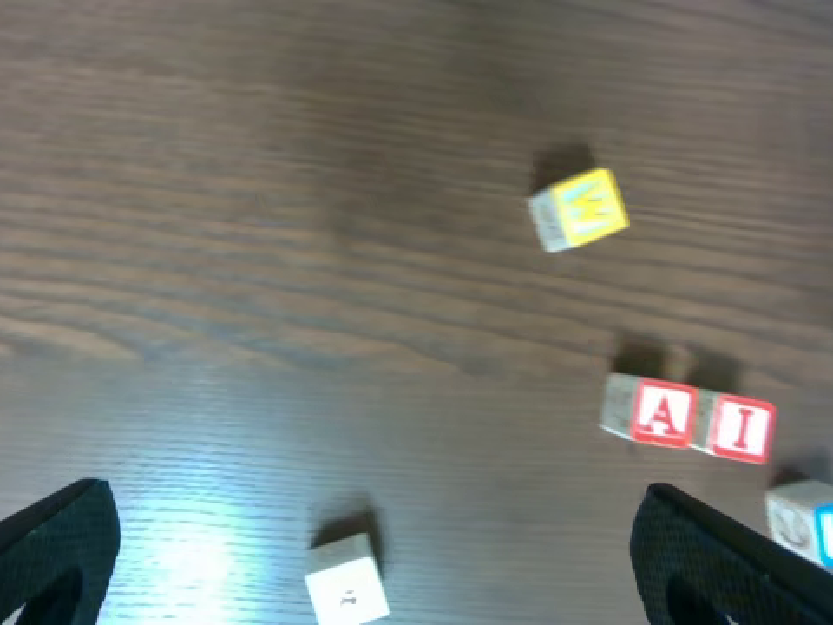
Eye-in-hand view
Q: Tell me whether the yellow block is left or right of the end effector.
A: right
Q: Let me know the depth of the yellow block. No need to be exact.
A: 26 cm
